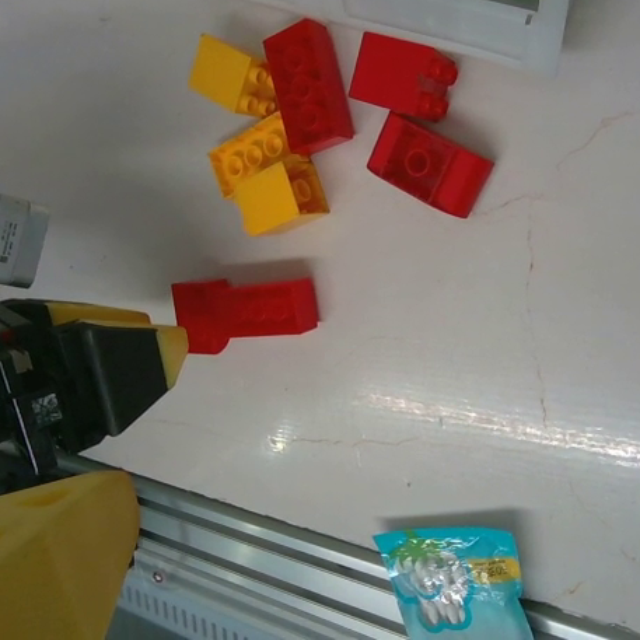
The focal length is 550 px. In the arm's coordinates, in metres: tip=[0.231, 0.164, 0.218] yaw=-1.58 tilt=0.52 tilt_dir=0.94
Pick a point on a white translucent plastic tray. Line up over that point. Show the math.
White translucent plastic tray: pixel (481, 24)
Going straight down, the gripper lands at: (566, 306)
Offset right in the image ≈ -0.035 m
Offset up in the image ≈ 0.126 m
Image right, in the arm's axes = (cos(yaw), sin(yaw)) = (cos(-1.58), sin(-1.58)) = (-0.009, -1.000)
Image up, in the arm's axes = (-sin(yaw), cos(yaw)) = (1.000, -0.009)
Move = offset right × image right + offset up × image up = -0.035 × (-0.009, -1.000) + 0.126 × (1.000, -0.009) = (0.126, 0.034) m
New position = tip + move = (0.231, 0.164) + (0.126, 0.034) = (0.357, 0.198) m
Length of the move = √(0.126² + 0.034²) = 0.131 m
Already lined up (within 0.02 m)? 0.131 ≥ 0.02, so no
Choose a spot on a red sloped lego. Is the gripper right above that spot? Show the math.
Red sloped lego: pixel (300, 52)
Going straight down, the gripper lands at: (566, 306)
Offset right in the image ≈ -0.140 m
Offset up in the image ≈ 0.131 m
Image right, in the arm's axes = (cos(yaw), sin(yaw)) = (cos(-1.58), sin(-1.58)) = (-0.009, -1.000)
Image up, in the arm's axes = (-sin(yaw), cos(yaw)) = (1.000, -0.009)
Move = offset right × image right + offset up × image up = -0.140 × (-0.009, -1.000) + 0.131 × (1.000, -0.009) = (0.132, 0.139) m
New position = tip + move = (0.231, 0.164) + (0.132, 0.139) = (0.363, 0.303) m
Length of the move = √(0.132² + 0.139²) = 0.192 m
Lined up (within 0.02 m)? 0.192 ≥ 0.02, so no
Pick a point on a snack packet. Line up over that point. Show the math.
Snack packet: pixel (455, 576)
Going straight down, the gripper lands at: (566, 306)
Offset right in the image ≈ -0.051 m
Offset up in the image ≈ -0.161 m
Image right, in the arm's axes = (cos(yaw), sin(yaw)) = (cos(-1.58), sin(-1.58)) = (-0.009, -1.000)
Image up, in the arm's axes = (-sin(yaw), cos(yaw)) = (1.000, -0.009)
Move = offset right × image right + offset up × image up = -0.051 × (-0.009, -1.000) + (-0.161) × (1.000, -0.009) = (-0.161, 0.052) m
New position = tip + move = (0.231, 0.164) + (-0.161, 0.052) = (0.070, 0.216) m
Length of the move = √((-0.161)² + 0.052²) = 0.169 m
Already lined up (within 0.02 m)? 0.169 ≥ 0.02, so no
